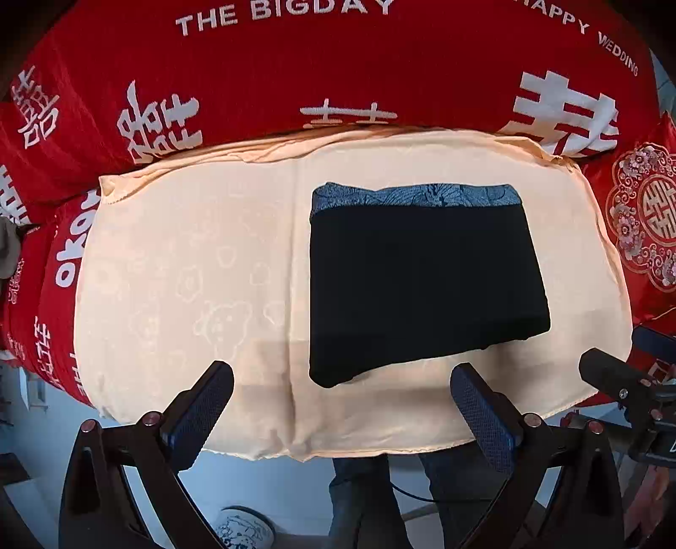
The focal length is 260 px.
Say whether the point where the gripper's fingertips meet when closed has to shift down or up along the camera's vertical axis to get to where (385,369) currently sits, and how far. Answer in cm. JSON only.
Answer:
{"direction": "down", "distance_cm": 6.6}

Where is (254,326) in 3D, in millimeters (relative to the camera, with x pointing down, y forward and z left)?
(53, 319, 109)

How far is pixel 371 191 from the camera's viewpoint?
272 millimetres

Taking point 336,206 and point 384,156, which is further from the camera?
point 384,156

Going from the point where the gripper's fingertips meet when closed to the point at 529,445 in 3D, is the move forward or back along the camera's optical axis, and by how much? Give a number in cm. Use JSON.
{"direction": "back", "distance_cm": 8.0}

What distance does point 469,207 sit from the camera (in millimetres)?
265

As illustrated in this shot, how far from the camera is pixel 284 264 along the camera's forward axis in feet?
1.136

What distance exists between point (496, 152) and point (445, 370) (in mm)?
388

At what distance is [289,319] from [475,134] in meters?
0.438

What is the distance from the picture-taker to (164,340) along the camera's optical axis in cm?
30.7

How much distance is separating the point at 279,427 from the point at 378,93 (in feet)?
1.577

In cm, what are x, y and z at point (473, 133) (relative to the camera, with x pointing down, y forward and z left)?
(-26.9, 36.4, -23.8)

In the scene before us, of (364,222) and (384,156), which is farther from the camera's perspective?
(384,156)

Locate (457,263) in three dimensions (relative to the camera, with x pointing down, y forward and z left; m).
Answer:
(-0.022, 0.250, -0.121)

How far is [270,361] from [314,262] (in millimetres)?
142

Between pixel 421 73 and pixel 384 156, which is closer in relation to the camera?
pixel 421 73

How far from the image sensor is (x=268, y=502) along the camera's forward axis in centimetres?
62.3

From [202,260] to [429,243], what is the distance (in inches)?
11.78

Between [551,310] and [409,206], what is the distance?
0.279m

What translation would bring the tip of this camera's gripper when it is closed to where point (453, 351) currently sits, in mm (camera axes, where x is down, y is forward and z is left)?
(31, 105, -112)

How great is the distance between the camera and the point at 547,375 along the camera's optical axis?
0.282 m

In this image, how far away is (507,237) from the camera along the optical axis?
0.825ft

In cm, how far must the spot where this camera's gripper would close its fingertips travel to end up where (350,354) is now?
11.4

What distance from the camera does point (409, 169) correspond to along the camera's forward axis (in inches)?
14.47

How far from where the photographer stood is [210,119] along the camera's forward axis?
1.020 ft
